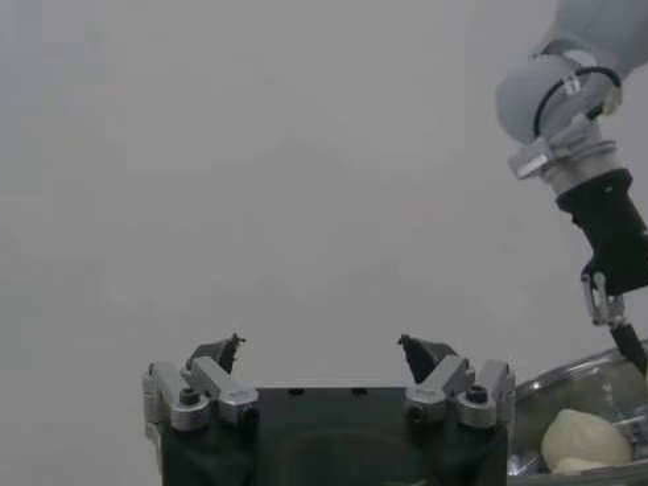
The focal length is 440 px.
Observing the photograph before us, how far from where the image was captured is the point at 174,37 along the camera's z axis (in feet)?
2.467

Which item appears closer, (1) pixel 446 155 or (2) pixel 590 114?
(2) pixel 590 114

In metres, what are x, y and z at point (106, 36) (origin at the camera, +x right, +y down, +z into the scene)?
(-0.382, -0.361, 0.734)

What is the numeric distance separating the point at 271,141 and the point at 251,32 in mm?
210

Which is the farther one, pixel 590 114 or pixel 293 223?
pixel 293 223

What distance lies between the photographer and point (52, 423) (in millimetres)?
642

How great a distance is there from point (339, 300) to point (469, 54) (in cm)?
52.5

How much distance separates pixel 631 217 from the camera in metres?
0.404

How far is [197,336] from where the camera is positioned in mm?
682

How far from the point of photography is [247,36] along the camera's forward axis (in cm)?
77.3

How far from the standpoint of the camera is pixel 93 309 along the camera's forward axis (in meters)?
0.672

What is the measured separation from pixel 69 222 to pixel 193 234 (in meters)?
0.205

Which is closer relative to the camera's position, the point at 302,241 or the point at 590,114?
the point at 590,114

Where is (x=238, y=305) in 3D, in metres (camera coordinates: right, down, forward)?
(-0.140, 0.101, 0.697)

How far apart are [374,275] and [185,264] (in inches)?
12.30

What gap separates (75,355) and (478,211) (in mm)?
714

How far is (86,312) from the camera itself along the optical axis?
670mm

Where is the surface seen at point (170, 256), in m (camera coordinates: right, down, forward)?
(-0.252, 0.023, 0.698)

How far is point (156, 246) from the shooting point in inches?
27.47

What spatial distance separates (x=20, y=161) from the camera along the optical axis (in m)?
0.690

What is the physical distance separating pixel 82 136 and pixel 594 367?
80.1 centimetres
